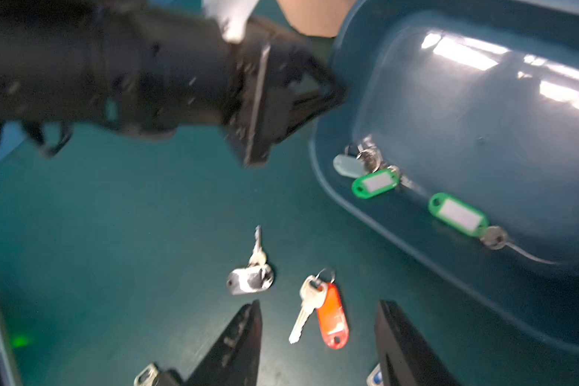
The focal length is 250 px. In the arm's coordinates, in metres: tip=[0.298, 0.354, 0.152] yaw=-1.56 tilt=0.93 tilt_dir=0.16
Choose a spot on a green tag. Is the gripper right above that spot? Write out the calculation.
Green tag: pixel (454, 212)
Spot straight below the gripper: (349, 319)
Error right in the picture ≈ 0.097 m
Error up in the picture ≈ 0.079 m
Picture right, in the arm's axes = (cos(yaw), sin(yaw)) = (cos(-1.56), sin(-1.56)) = (0.011, -1.000)
Picture up, in the arm's axes = (-sin(yaw), cos(yaw)) = (1.000, 0.011)
Move = error right · picture right + error up · picture up = 0.097 · (0.011, -1.000) + 0.079 · (1.000, 0.011) = (0.080, -0.096) m
Goal = tip + move = (0.298, 0.354) + (0.080, -0.096) = (0.378, 0.258) m
Length of the move = √(0.080² + (-0.096)²) = 0.125 m
Lined up (within 0.02 m)? 0.125 ≥ 0.02, so no
